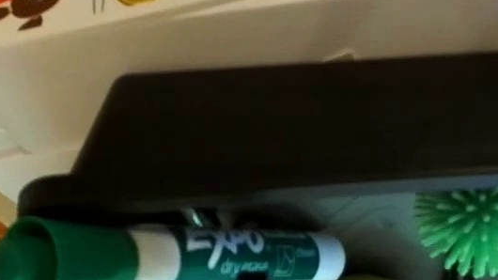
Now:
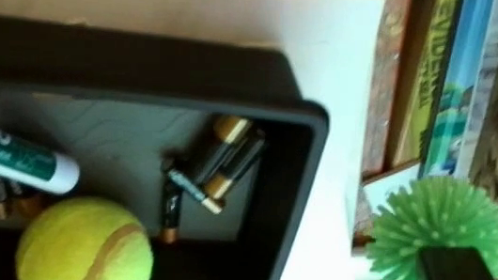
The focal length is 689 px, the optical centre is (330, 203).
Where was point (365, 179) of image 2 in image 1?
out of view
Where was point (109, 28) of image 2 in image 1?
[386, 57]
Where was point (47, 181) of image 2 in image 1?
out of view
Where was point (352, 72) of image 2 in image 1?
out of view
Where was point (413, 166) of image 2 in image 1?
out of view
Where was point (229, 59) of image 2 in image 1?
out of view
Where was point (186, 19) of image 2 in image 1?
out of view
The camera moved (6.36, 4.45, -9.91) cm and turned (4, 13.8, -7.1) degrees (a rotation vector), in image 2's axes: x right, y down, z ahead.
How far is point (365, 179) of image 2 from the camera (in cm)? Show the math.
Match in image 1: out of view, so can't triangulate
Depth: about 46.4 cm
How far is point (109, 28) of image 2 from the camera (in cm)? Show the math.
Match in image 1: (386, 57)
Lens distortion: small
With the camera's turn undone = (386, 57) rotated by (-4, -13.8, 7.1) degrees = (234, 104)
Parallax in x = 234 - 109 = 125 px
Pixels from centre = 234 - 330 = -96 px
Depth = (focal length * move right - pixels from centre * move ahead) / parallax = (689 * 6.36 - (-96) * (-9.91)) / 125 = (4382.04 - 951.36) / 125 = 3430.68 / 125 = 27.4 cm
